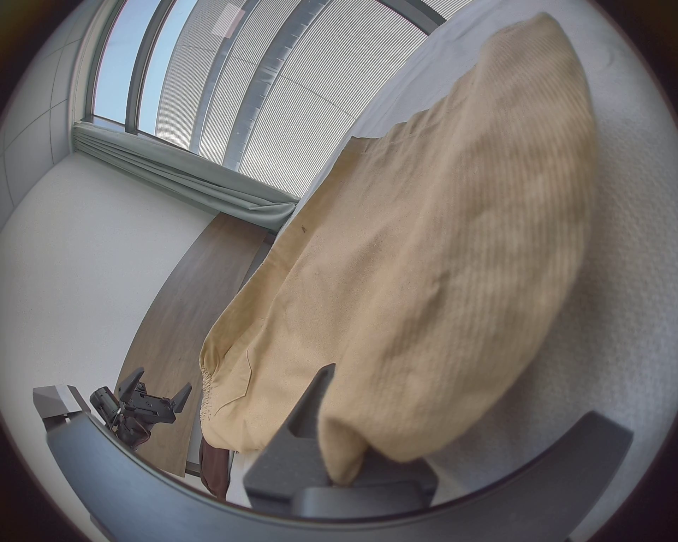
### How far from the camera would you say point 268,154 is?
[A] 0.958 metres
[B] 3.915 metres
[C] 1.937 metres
A

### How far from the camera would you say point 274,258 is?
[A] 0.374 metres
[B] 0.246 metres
B

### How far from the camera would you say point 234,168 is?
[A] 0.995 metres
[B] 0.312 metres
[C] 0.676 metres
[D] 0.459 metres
A

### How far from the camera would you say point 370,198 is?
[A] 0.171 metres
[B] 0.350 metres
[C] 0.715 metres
A

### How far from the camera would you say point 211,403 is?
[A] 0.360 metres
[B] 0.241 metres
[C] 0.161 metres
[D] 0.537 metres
B

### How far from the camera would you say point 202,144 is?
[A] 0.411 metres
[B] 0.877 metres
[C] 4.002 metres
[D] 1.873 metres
B

